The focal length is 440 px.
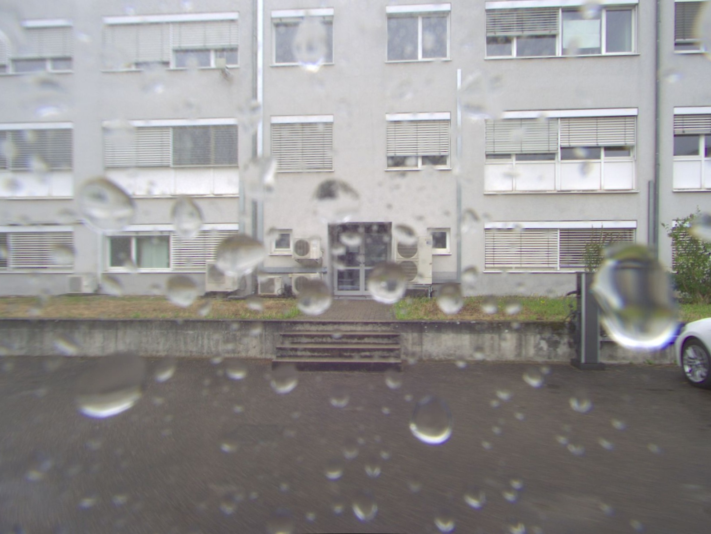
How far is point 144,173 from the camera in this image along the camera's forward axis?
13548 millimetres

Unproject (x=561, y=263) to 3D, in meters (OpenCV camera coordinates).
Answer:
(5.95, -0.10, 12.69)

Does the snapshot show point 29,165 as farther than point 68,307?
Yes

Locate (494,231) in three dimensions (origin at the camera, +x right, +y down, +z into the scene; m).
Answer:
(4.03, -0.99, 12.73)

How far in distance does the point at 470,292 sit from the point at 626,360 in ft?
18.7

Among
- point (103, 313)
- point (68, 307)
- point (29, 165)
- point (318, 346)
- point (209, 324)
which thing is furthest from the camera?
point (29, 165)

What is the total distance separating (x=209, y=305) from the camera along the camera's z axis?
1015 centimetres

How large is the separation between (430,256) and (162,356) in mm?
7353

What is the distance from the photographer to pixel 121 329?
7689mm

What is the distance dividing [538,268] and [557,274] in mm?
543

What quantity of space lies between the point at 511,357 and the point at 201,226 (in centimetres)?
980

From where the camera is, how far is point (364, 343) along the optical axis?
279 inches

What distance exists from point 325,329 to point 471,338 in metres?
2.47

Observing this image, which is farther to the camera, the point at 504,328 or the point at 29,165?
the point at 29,165

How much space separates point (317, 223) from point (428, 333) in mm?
6537

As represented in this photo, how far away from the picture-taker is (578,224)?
1258 centimetres

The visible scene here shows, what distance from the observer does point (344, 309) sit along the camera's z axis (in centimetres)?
955

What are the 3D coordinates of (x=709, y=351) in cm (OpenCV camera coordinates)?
(453, 104, 560)

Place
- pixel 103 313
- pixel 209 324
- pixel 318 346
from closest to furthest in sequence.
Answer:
1. pixel 318 346
2. pixel 209 324
3. pixel 103 313

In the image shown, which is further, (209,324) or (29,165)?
(29,165)

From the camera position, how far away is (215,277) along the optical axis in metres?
12.7

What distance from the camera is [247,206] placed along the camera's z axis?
13.1 meters

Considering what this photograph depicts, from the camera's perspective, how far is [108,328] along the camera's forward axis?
7.69 meters
